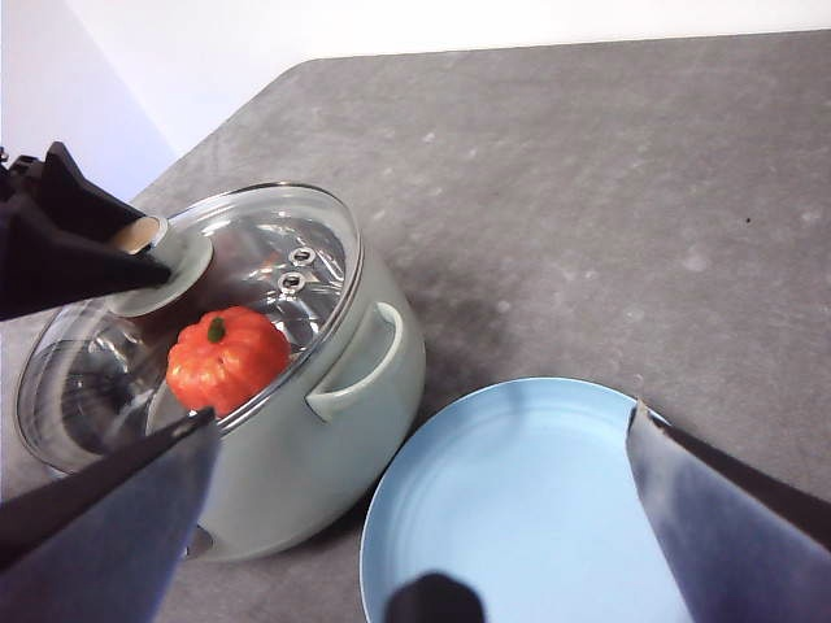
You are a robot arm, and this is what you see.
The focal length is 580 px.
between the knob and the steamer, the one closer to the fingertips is the steamer.
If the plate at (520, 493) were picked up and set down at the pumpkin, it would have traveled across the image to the left.
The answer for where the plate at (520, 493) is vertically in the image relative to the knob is down.
